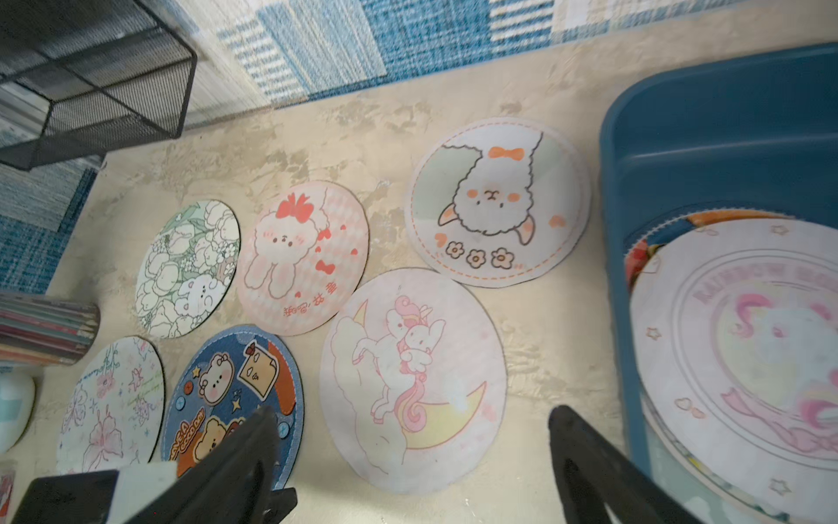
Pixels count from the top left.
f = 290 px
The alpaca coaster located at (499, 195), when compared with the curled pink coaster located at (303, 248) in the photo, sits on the right.
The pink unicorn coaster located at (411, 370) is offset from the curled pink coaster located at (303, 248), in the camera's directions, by 129 mm right, 108 mm down and 77 mm back.
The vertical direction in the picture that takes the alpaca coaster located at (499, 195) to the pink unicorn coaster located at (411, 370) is down.
